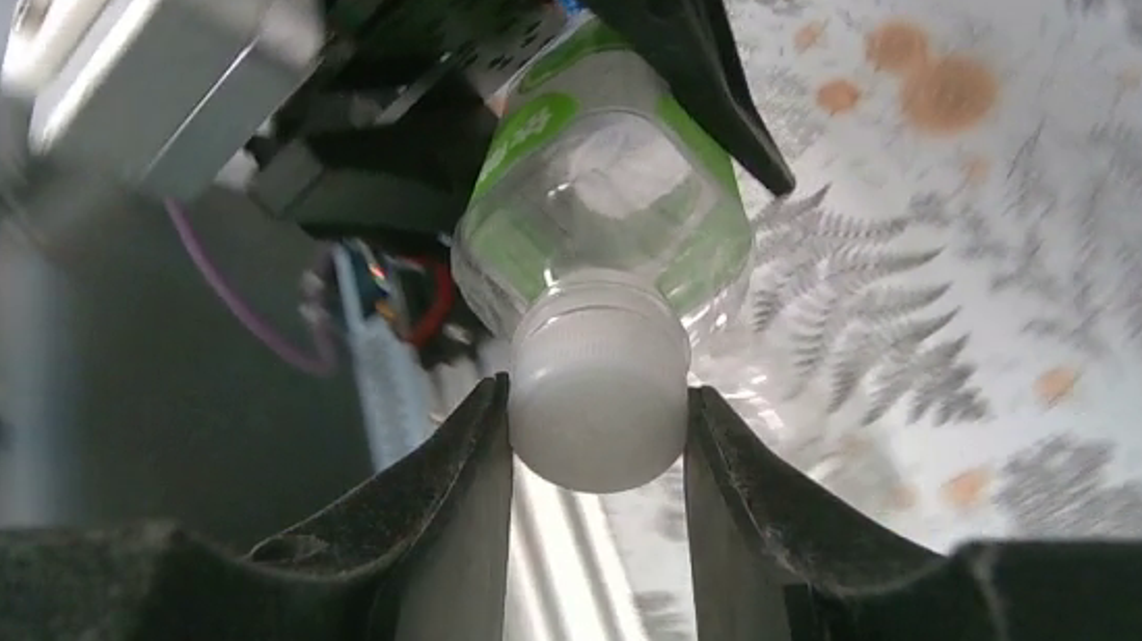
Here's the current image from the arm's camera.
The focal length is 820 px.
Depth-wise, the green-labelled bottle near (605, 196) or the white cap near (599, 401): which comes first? the white cap
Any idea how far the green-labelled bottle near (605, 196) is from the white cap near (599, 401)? 2.1 inches
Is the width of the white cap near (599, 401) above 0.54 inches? yes
